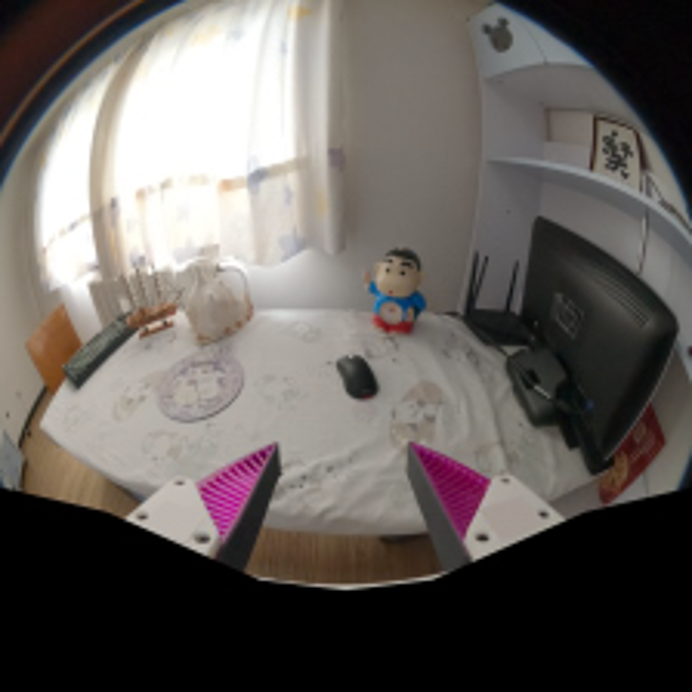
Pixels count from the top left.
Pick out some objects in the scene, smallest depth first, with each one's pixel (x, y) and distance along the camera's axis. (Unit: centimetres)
1. round placemat: [196, 387]; 53.3 cm
2. black computer mouse: [356, 375]; 55.8 cm
3. glass pitcher: [208, 304]; 62.0 cm
4. blue cartoon figurine: [396, 307]; 67.5 cm

